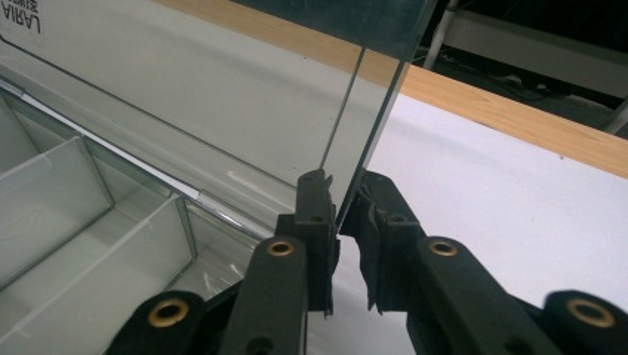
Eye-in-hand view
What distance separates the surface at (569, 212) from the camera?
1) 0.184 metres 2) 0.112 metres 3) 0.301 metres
1
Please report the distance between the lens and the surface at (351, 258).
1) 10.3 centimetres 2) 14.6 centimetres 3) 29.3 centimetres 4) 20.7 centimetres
2
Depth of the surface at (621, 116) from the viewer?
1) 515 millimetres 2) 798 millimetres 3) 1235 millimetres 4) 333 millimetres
3
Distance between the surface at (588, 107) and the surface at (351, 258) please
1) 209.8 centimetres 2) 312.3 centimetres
1
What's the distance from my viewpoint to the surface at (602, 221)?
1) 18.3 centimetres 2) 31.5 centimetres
1
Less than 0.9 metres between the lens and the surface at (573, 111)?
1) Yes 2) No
2
